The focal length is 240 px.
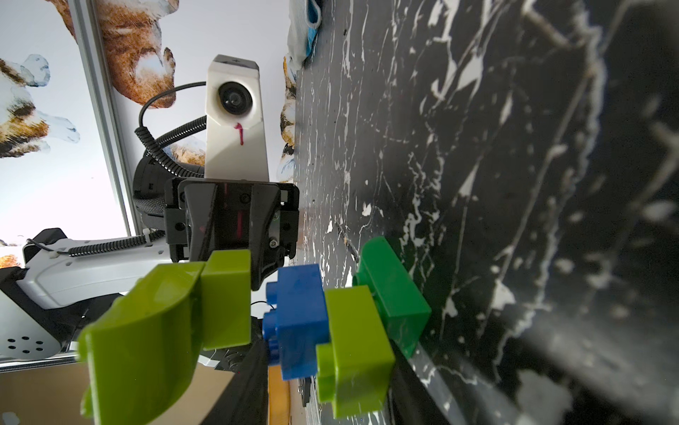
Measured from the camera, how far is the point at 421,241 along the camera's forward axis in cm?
8.7

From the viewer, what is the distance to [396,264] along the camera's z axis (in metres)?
0.097

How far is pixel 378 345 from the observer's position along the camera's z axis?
73mm

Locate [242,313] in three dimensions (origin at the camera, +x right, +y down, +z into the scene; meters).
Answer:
(-0.035, 0.037, 0.096)

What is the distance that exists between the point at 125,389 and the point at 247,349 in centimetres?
40.8

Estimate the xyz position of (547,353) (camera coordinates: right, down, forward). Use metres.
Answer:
(0.044, 0.026, 0.048)

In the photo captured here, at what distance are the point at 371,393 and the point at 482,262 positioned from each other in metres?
0.050

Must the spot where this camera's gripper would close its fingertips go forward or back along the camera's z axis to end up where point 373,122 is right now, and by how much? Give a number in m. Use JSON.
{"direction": "forward", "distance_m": 0.026}

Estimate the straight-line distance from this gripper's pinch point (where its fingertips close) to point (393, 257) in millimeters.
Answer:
43

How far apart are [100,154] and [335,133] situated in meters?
0.686

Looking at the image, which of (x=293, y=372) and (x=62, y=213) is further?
(x=62, y=213)

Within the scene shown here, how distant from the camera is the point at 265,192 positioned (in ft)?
0.528

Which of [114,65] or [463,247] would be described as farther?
[114,65]

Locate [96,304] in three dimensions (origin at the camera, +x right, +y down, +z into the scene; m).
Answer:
(-0.280, 0.100, 0.285)

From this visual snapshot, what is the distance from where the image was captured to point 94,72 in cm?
52.1

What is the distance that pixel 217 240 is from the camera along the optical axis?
158 millimetres

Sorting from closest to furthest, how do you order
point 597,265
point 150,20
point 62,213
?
point 597,265 → point 150,20 → point 62,213

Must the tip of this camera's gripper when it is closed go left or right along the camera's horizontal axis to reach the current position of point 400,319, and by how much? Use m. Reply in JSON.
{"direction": "right", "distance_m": 0.023}

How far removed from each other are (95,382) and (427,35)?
0.452 ft

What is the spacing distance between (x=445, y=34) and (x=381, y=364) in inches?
3.73

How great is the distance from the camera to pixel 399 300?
0.084 metres

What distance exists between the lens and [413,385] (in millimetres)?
68

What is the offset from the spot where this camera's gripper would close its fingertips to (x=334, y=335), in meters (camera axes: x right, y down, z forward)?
(0.001, -0.015, -0.020)

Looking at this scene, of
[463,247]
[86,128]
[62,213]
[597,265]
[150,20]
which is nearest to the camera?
[597,265]

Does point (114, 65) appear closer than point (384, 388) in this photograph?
No

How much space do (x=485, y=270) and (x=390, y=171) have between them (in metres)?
0.057

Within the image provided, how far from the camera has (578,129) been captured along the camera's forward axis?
0.141 ft
